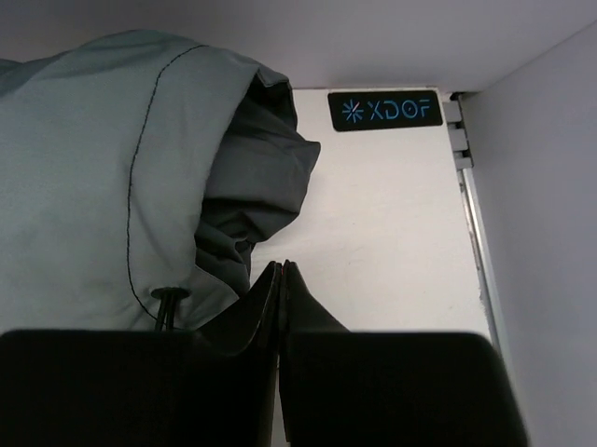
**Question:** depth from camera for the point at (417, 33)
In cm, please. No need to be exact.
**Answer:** 24 centimetres

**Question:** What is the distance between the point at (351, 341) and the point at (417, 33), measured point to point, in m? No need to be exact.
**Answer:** 0.26 metres

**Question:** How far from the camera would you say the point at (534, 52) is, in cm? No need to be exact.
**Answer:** 30 centimetres

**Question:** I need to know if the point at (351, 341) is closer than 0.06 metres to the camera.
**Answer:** yep

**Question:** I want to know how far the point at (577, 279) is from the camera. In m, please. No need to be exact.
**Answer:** 0.30 metres

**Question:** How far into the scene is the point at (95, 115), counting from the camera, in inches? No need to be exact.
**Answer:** 5 inches

